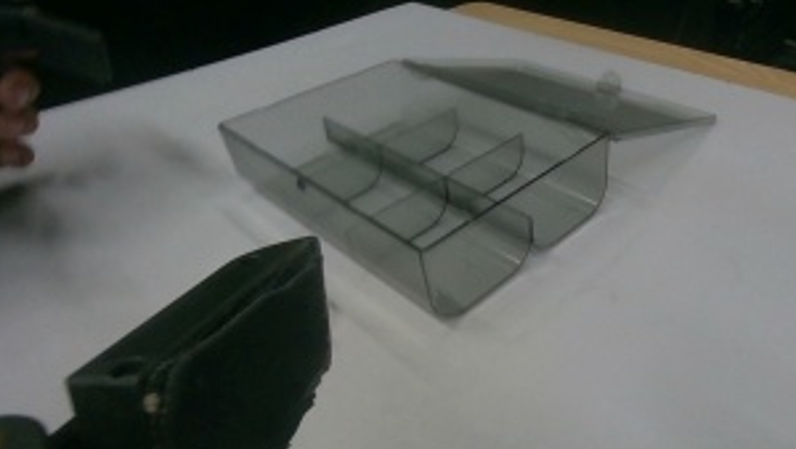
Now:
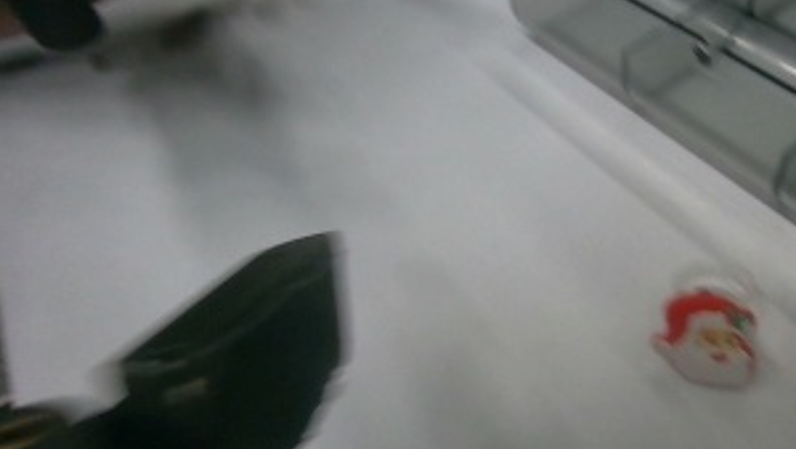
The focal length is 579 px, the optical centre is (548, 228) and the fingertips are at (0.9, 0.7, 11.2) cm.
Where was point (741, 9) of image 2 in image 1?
[384, 167]
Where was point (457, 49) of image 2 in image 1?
[204, 198]
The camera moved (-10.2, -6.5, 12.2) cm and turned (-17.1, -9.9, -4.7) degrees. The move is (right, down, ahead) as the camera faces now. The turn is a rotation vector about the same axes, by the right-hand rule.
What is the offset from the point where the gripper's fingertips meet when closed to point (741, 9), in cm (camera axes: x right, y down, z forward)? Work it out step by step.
Same point in image 1: (384, 167)
Lens distortion: small
With the camera's turn undone = (384, 167) rotated by (17.1, 9.9, 4.7) degrees = (493, -24)
Shift in x = 493 - 741 = -248 px
Pixels from centre = 493 - 548 = -55 px
Depth = (focal length * move right - pixels from centre * move ahead) / shift = (579 * (-10.2) - (-55) * 12.2) / (-248) = (-5905.8 - (-671)) / (-248) = -5234.8 / (-248) = 21.1 cm
Right of the camera = (x - centre x) * depth / focal length = (741 - 548) * 21.1 / 579 = 7.0 cm
Down from the camera = (y - centre y) * depth / focal length = (9 - 228) * 21.1 / 579 = -8.0 cm
From the fingertips = (right, down, depth) - fingertips = (7.0, -8.0, 21.1) - (0.9, 0.7, 11.2) = (6.1, -8.7, 9.9) cm
Between the fingers? no
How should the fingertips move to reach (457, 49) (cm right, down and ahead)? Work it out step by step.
Same point in image 1: (204, 198)
Lens distortion: small
With the camera's turn undone = (204, 198) rotated by (17.1, 9.9, 4.7) degrees = (321, 2)
Shift in x = 321 - 457 = -136 px
Pixels from centre = 321 - 548 = -227 px
Depth = (focal length * move right - pixels from centre * move ahead) / shift = (579 * (-10.2) - (-227) * 12.2) / (-136) = (-5905.8 - (-2769.4)) / (-136) = -3136.4 / (-136) = 23.1 cm
Right of the camera = (x - centre x) * depth / focal length = (457 - 548) * 23.1 / 579 = -3.6 cm
Down from the camera = (y - centre y) * depth / focal length = (49 - 228) * 23.1 / 579 = -7.1 cm
From the fingertips = (right, down, depth) - fingertips = (-3.6, -7.1, 23.1) - (0.9, 0.7, 11.2) = (-4.5, -7.8, 11.9) cm
Between the fingers? no
